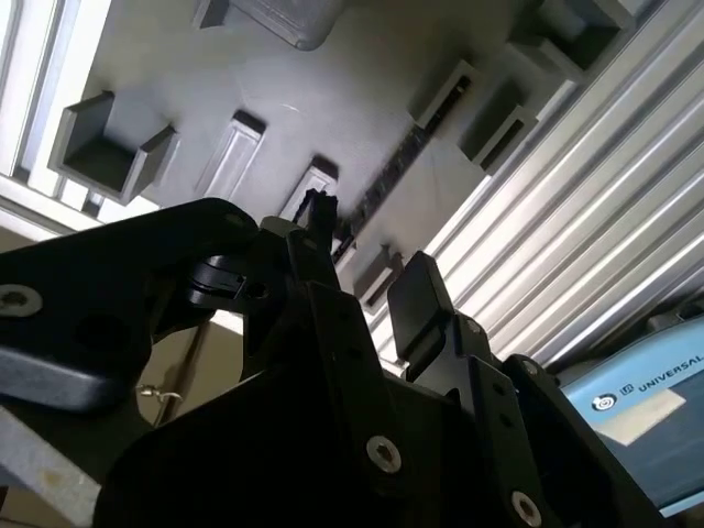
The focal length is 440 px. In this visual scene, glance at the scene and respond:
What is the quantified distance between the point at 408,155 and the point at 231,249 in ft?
0.50

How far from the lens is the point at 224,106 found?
0.741 ft

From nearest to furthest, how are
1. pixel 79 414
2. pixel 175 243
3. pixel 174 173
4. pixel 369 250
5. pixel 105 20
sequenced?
1. pixel 79 414
2. pixel 175 243
3. pixel 105 20
4. pixel 174 173
5. pixel 369 250

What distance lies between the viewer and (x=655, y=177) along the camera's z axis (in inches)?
10.30

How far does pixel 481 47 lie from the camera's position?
0.22 meters

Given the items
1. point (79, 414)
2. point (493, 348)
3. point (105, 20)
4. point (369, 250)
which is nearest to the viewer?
point (79, 414)

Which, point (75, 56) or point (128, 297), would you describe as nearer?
point (128, 297)

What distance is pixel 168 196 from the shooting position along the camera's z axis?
0.25m

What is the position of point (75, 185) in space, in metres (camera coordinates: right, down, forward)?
(-0.162, -0.046, 0.253)

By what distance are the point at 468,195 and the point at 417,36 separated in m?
0.09

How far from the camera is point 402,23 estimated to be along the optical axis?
0.21 meters

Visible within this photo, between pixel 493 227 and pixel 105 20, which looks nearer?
pixel 105 20

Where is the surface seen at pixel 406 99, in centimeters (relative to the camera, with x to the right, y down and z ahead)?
(2.9, -8.6, 22.8)

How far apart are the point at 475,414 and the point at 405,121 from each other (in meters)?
0.18

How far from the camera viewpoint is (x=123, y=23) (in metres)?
0.21

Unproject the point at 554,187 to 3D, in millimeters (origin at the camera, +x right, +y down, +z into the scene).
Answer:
(124, -46, 263)

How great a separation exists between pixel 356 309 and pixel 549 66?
18.0cm

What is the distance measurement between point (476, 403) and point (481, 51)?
192mm

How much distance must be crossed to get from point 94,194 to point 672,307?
400 mm

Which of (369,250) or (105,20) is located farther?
(369,250)

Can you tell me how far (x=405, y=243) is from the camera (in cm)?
27.2

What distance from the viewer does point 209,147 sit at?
0.24 m

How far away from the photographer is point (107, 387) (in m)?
0.06
